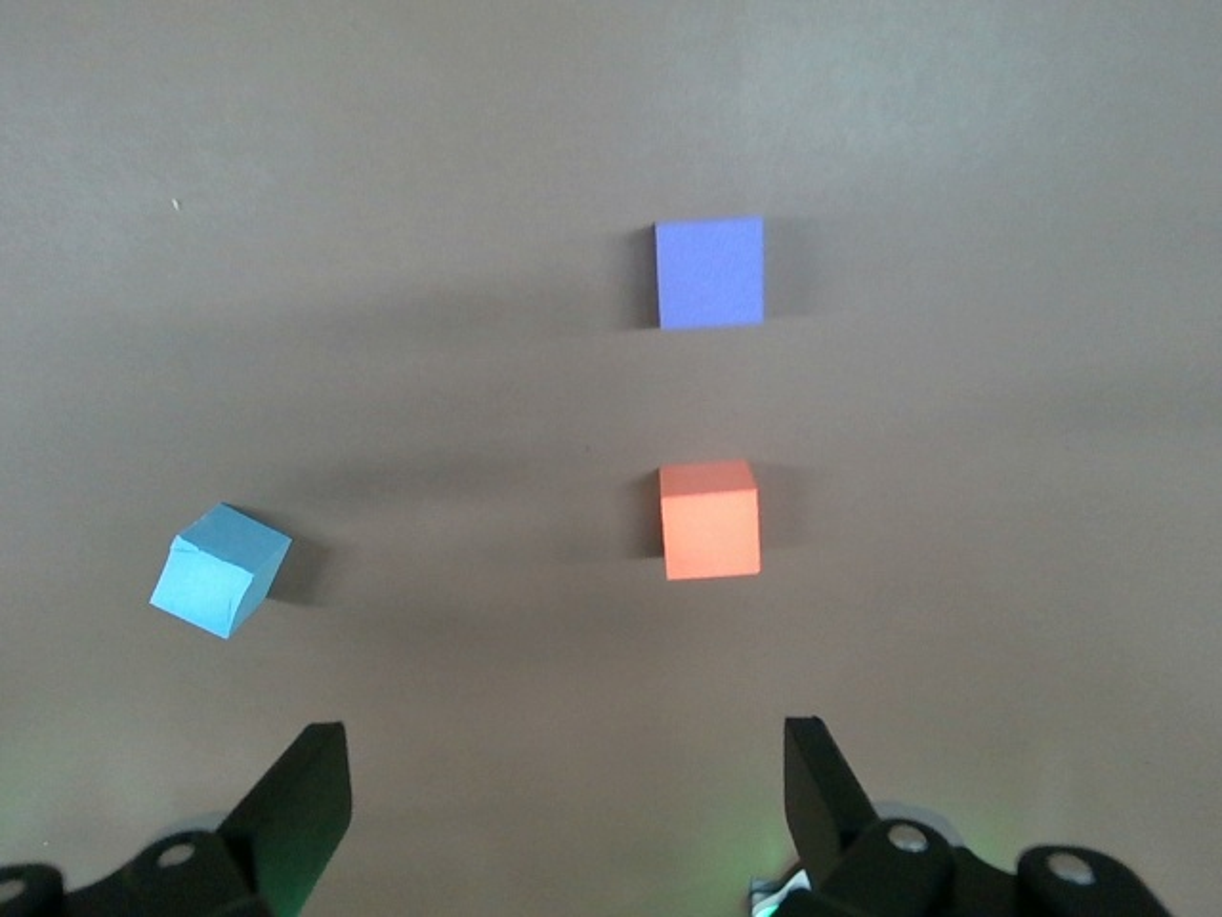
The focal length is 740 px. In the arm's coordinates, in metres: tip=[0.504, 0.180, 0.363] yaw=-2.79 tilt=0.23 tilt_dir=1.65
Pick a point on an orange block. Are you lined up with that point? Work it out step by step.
Orange block: pixel (711, 501)
Going straight down, the gripper lands at: (627, 369)
Gap right in the image ≈ 0.055 m
Gap up in the image ≈ -0.073 m
Image right, in the arm's axes = (cos(yaw), sin(yaw)) = (cos(-2.79), sin(-2.79)) = (-0.939, -0.344)
Image up, in the arm's axes = (-sin(yaw), cos(yaw)) = (0.344, -0.939)
Move = gap right * image right + gap up * image up = 0.055 * (-0.939, -0.344) + (-0.073) * (0.344, -0.939) = (-0.077, 0.050) m
Target = tip + move = (0.504, 0.180) + (-0.077, 0.050) = (0.427, 0.230) m
Distance to move = sqrt((-0.077)^2 + 0.050^2) = 0.092 m
Lined up (within 0.02 m)? 0.092 >= 0.02, so no
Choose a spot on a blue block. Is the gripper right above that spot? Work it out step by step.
Blue block: pixel (226, 554)
Going straight down, the gripper lands at: (627, 369)
Gap right in the image ≈ -0.274 m
Gap up in the image ≈ -0.114 m
Image right, in the arm's axes = (cos(yaw), sin(yaw)) = (cos(-2.79), sin(-2.79)) = (-0.939, -0.344)
Image up, in the arm's axes = (-sin(yaw), cos(yaw)) = (0.344, -0.939)
Move = gap right * image right + gap up * image up = -0.274 * (-0.939, -0.344) + (-0.114) * (0.344, -0.939) = (0.218, 0.201) m
Target = tip + move = (0.504, 0.180) + (0.218, 0.201) = (0.722, 0.381) m
Distance to move = sqrt(0.218^2 + 0.201^2) = 0.297 m
Lined up (within 0.02 m)? 0.297 >= 0.02, so no
